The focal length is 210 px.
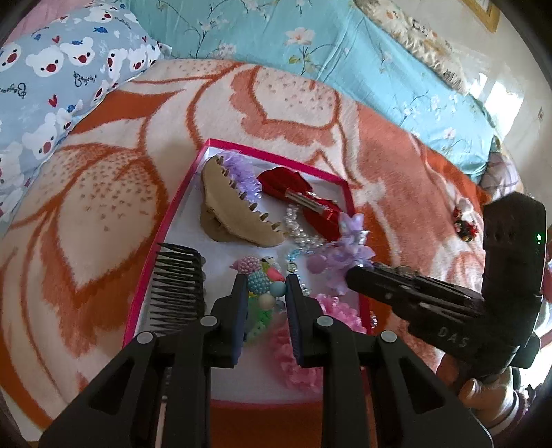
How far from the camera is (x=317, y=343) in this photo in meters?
0.070

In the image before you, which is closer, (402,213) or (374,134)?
(402,213)

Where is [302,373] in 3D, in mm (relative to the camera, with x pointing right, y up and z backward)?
(28, -111, -132)

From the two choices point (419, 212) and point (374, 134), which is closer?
point (419, 212)

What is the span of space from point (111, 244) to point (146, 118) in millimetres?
243

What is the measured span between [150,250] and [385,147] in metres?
0.531

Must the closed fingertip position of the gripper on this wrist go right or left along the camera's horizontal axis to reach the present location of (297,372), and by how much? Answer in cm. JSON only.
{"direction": "right", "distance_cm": 2.4}

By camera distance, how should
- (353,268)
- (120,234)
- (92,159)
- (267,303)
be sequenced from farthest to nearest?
(92,159) > (120,234) > (353,268) > (267,303)

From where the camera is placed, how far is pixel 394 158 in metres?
0.428

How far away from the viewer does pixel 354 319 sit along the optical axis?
167 mm

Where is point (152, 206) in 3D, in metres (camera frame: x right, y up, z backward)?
(-0.127, 0.021, -0.214)

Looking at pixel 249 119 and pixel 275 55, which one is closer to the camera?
pixel 249 119

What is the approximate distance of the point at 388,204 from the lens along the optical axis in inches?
13.81

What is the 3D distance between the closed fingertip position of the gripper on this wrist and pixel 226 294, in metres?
0.069

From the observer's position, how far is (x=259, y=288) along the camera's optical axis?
117 mm

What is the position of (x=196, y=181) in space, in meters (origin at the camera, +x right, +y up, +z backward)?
(-0.081, 0.052, -0.237)

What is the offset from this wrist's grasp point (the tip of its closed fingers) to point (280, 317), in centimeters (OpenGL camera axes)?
(1.3, -4.6, -4.5)

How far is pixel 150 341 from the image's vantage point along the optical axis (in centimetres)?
6.4

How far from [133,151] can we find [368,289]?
32.7 cm

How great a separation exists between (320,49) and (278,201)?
0.411 m

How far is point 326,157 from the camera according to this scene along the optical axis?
1.200 feet

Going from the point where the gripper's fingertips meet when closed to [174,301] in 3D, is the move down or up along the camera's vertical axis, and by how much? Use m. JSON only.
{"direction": "down", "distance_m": 0.026}

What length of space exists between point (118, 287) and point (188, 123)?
0.278 m

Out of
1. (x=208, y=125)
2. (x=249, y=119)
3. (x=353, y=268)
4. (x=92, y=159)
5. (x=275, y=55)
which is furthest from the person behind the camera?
(x=275, y=55)

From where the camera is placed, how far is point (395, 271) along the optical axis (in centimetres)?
26.2

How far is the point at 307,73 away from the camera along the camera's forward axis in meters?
0.416

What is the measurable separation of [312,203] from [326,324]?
179 millimetres
